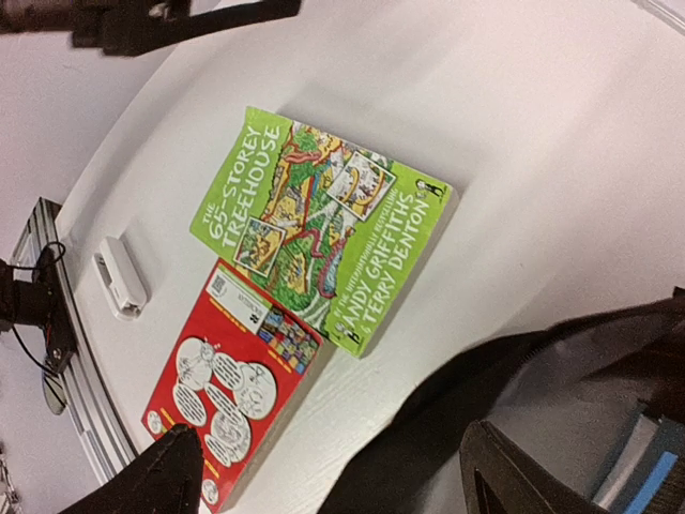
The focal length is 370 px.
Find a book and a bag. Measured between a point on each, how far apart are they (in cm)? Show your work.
Book: pixel (332, 225), depth ≈ 26.6 cm
Bag: pixel (550, 396), depth ≈ 18.6 cm
Gap in the image plane ≈ 17.0 cm
Depth gap = 26.6 − 18.6 = 8.0 cm
Total distance = √(gap in the image plane² + depth gap²) = √(17.0² + 8.0²) = 18.8 cm
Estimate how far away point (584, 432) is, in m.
0.172
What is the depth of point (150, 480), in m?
0.065
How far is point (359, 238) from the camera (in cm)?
25.6
